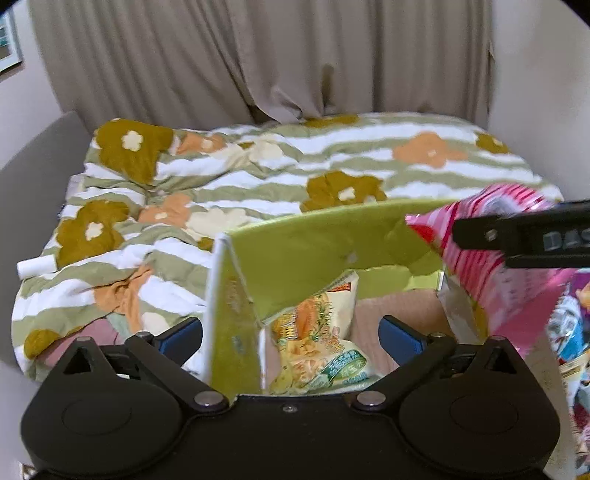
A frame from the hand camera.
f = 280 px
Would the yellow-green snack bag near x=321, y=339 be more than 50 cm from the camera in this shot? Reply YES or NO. NO
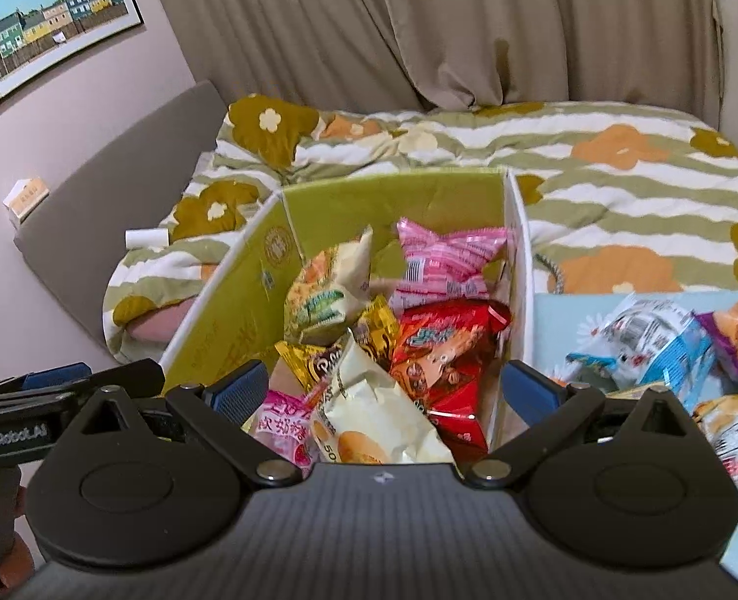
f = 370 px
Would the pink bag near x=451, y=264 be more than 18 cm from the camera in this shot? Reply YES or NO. YES
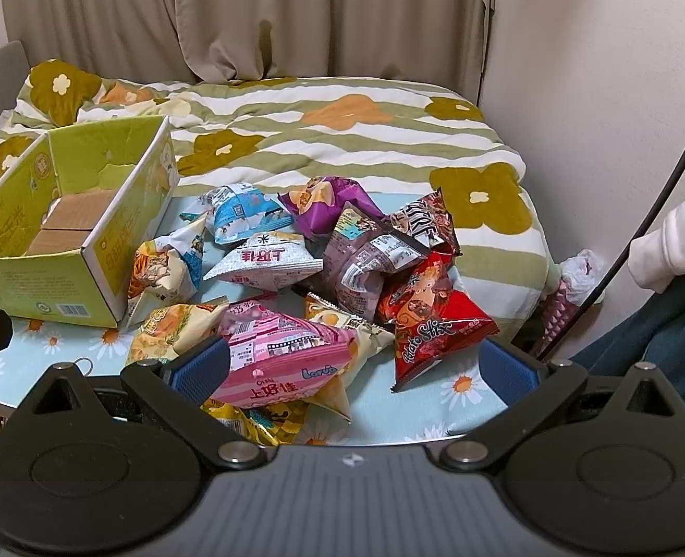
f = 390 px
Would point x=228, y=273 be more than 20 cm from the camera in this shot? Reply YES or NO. YES
